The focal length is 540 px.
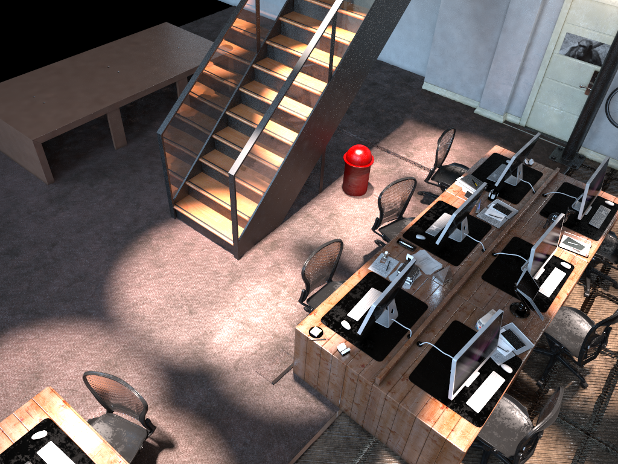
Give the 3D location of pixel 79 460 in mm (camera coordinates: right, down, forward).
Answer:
(-1677, 1663, 3908)

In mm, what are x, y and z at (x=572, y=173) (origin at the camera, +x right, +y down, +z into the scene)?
(4001, -884, 8128)

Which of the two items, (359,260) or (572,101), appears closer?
(359,260)

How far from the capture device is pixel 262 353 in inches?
217

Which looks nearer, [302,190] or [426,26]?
[302,190]

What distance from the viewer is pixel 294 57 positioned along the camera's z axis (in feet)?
21.9

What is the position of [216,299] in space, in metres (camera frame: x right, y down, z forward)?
(-1.03, 0.76, 6.01)

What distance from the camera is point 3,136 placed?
24.3 feet

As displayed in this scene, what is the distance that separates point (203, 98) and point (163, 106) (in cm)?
286

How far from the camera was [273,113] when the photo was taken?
563 centimetres

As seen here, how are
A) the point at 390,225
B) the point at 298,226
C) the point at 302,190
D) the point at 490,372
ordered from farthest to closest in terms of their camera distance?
the point at 302,190 → the point at 298,226 → the point at 390,225 → the point at 490,372

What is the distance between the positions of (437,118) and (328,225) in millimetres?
3413

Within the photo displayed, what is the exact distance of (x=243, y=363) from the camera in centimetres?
542

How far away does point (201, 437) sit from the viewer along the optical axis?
484cm

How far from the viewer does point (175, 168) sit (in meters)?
6.56

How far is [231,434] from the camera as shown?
16.0 ft

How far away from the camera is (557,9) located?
781cm

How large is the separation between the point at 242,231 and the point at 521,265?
3.11 meters

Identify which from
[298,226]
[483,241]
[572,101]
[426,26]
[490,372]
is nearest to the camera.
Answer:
[490,372]

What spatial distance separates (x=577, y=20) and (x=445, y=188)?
10.7 feet

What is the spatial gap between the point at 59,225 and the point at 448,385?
505cm

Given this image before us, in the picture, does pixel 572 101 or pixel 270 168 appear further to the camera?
pixel 572 101

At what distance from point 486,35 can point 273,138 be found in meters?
4.76
